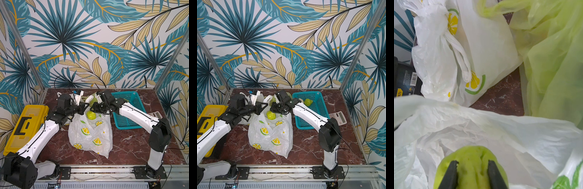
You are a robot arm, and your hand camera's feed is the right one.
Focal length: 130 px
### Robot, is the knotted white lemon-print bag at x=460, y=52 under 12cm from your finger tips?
no

